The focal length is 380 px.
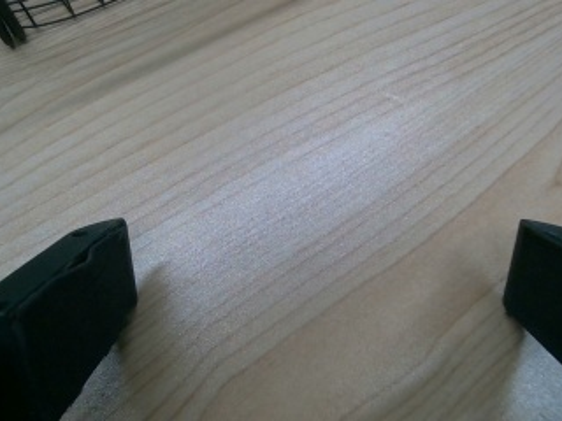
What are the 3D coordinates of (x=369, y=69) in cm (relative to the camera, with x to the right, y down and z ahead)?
(3.2, -5.1, 13.6)

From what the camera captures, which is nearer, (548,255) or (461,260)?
(548,255)

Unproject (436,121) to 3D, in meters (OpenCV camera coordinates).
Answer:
(0.051, -0.029, 0.126)

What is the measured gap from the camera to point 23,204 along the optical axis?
0.109 metres

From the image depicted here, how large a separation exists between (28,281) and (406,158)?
103mm

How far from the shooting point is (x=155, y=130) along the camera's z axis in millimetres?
122

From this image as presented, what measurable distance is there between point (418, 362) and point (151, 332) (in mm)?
66

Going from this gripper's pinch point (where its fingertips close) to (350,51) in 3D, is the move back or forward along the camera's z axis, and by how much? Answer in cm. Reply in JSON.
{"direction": "forward", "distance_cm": 2.7}

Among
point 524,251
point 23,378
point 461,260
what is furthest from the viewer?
point 461,260

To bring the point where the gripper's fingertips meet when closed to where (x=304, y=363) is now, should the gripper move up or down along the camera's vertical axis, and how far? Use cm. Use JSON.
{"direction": "down", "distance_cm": 3.1}

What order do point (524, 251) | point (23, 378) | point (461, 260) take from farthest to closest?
point (461, 260)
point (524, 251)
point (23, 378)

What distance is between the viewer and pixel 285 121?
12.4cm

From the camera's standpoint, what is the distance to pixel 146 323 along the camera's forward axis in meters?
0.095

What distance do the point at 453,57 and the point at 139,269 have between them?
13.0cm

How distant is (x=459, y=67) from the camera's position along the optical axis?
137 millimetres

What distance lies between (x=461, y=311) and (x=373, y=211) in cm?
3.5

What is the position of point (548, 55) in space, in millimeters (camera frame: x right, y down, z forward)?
(100, -58, 141)

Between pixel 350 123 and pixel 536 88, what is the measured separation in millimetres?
70

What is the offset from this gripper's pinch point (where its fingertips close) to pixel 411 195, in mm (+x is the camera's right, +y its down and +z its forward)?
(29, -11, 1)

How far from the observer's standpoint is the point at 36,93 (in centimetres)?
12.8

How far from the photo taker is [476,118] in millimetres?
127

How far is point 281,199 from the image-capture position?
4.39 inches

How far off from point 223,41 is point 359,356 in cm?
11.7

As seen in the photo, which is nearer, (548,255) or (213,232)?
(548,255)

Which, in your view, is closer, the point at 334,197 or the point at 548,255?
the point at 548,255

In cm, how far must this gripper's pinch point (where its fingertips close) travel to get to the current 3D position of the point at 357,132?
3.6

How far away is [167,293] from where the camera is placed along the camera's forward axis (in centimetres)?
9.9
